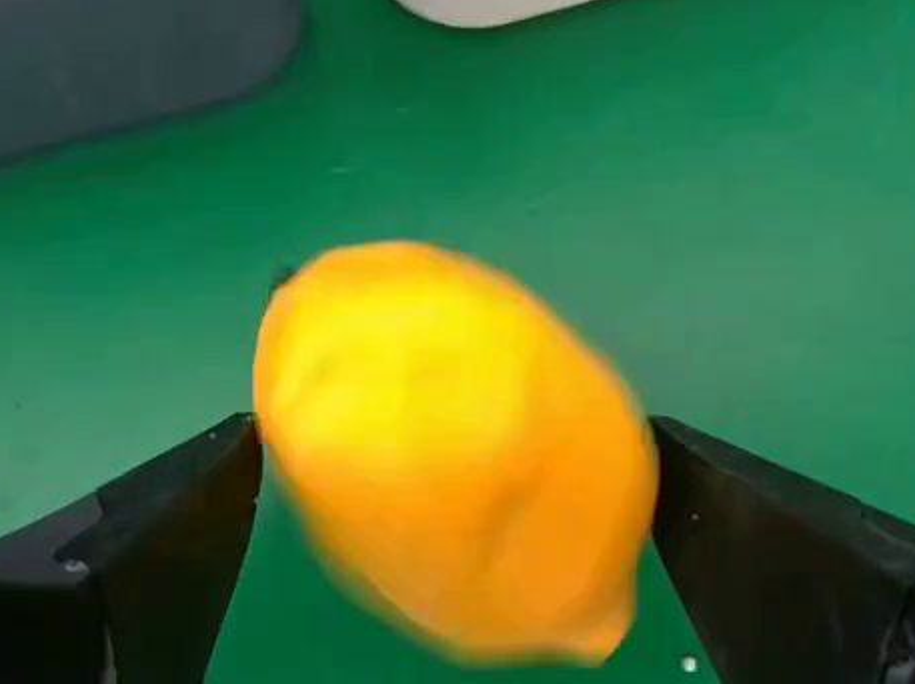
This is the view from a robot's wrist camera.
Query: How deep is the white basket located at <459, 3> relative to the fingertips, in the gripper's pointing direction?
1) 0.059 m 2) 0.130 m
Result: 1)
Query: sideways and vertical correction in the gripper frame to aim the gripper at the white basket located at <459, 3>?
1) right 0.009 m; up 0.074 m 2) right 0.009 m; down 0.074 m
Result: 1)
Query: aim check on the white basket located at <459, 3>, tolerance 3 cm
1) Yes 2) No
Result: 2)
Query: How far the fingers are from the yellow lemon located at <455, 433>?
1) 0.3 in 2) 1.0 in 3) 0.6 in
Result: 2)
